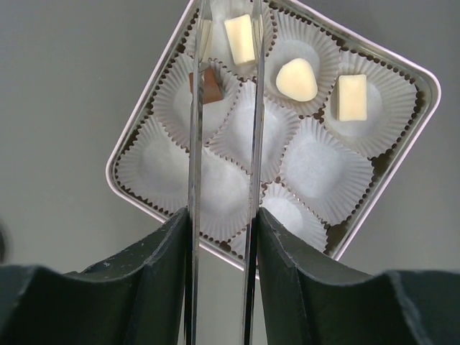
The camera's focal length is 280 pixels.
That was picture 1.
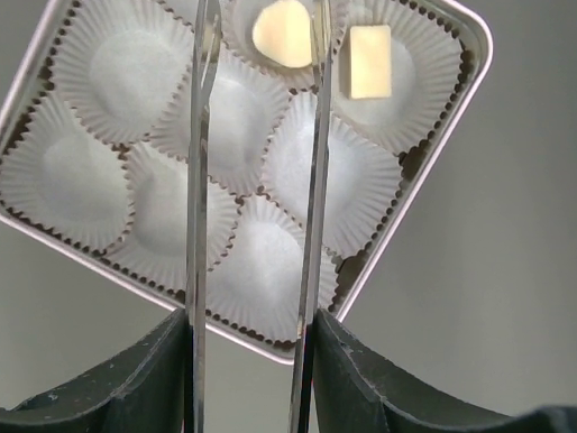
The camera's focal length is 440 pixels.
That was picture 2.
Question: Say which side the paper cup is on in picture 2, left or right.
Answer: Left

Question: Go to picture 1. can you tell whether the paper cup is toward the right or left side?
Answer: Right

